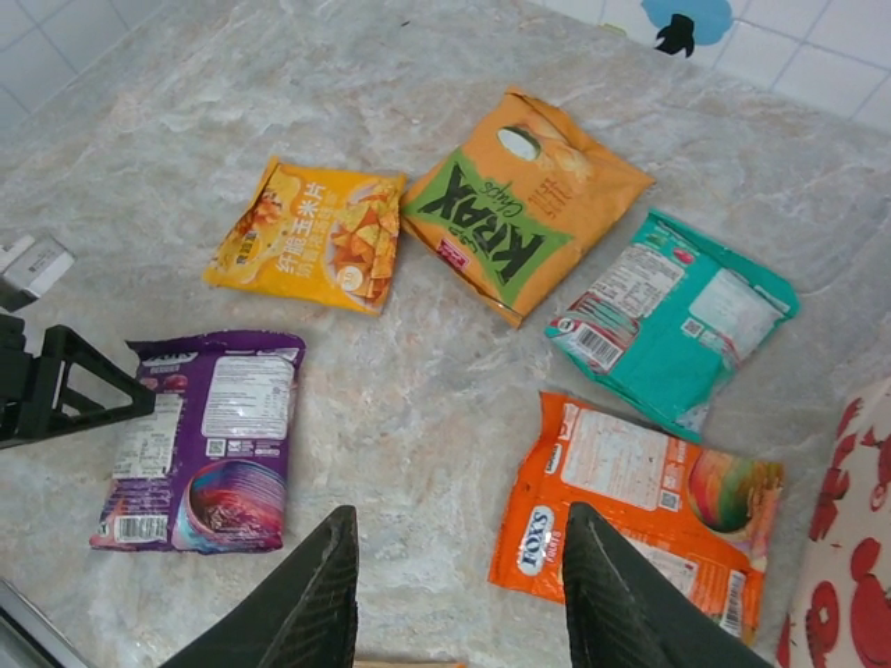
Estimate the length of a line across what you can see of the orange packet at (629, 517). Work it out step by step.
True span: about 16.2 cm
Edges: (514, 486), (766, 556)
Span in the image = sqrt((766 - 514)^2 + (556 - 486)^2) = 262 px
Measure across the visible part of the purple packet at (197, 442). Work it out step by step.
True span: about 15.4 cm
Edges: (185, 550), (210, 333)
Span in the image = sqrt((210 - 185)^2 + (550 - 333)^2) = 218 px
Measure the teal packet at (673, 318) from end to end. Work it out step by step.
True span: about 11.7 cm
Edges: (608, 269), (738, 367)
Span in the image = sqrt((738 - 608)^2 + (367 - 269)^2) = 163 px
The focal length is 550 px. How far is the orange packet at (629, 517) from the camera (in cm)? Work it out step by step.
Depth = focal length * true span / span in the image = 550 * 16.2 / 262 = 34.0 cm
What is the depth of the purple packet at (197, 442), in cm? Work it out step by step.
Depth = focal length * true span / span in the image = 550 * 15.4 / 218 = 38.9 cm
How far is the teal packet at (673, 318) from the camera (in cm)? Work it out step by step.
Depth = focal length * true span / span in the image = 550 * 11.7 / 163 = 39.5 cm
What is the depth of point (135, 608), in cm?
36.3
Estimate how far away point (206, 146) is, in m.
0.528
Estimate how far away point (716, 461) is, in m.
0.361
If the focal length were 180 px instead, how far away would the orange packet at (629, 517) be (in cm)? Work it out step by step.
Depth = focal length * true span / span in the image = 180 * 16.2 / 262 = 11.1 cm
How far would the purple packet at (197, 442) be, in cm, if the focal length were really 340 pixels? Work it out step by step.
Depth = focal length * true span / span in the image = 340 * 15.4 / 218 = 24.0 cm
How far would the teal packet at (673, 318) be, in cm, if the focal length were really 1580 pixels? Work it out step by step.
Depth = focal length * true span / span in the image = 1580 * 11.7 / 163 = 113.4 cm
